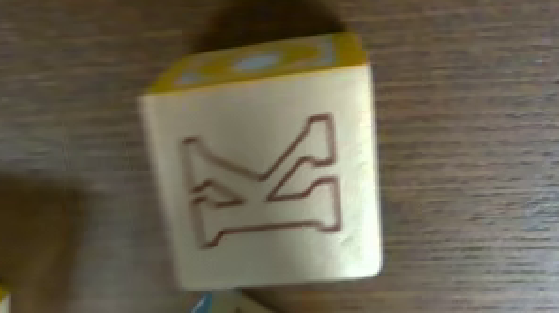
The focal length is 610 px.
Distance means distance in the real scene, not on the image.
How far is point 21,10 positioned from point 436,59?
75 millimetres

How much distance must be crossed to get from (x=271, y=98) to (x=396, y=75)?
0.038 meters

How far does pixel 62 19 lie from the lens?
110 millimetres

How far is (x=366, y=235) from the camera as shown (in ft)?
0.287

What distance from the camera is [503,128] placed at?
0.114 m

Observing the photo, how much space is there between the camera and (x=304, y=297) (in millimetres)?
126

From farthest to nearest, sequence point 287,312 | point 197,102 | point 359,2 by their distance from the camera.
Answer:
point 287,312
point 359,2
point 197,102

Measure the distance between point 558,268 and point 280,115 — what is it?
2.79 inches

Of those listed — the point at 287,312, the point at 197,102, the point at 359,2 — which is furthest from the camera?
the point at 287,312

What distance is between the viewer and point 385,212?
0.394 feet

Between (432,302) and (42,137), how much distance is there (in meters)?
0.085

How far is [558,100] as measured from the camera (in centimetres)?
11.2

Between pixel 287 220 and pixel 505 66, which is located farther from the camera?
pixel 505 66

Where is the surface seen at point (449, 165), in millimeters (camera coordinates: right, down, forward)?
(30, 2, 117)

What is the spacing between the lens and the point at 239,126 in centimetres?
8.2

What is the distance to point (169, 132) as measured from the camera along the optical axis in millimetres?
83

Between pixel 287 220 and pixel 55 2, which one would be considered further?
pixel 55 2

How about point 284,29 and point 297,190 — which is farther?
point 284,29

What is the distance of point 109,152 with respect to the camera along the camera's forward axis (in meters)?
0.118

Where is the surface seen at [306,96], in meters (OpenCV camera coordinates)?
(0.003, -0.008, 0.081)

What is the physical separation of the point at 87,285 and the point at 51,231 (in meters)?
0.015

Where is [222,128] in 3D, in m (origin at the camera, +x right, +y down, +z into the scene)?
(-0.008, -0.004, 0.082)

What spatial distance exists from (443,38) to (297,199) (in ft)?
0.140
